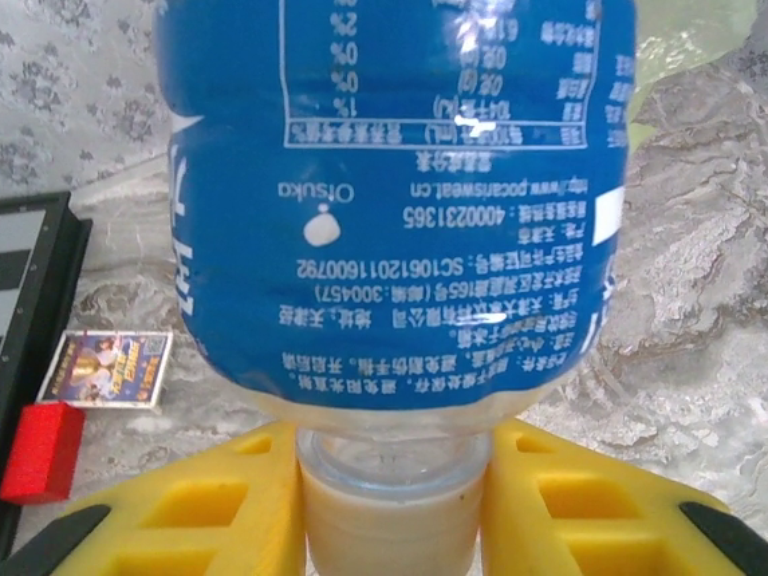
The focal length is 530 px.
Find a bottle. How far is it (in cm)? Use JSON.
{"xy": [398, 150], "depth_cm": 5.4}
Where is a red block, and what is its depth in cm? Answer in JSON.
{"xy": [44, 454], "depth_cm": 34.2}
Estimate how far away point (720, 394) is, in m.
0.375
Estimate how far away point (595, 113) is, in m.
0.062
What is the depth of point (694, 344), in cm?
39.8
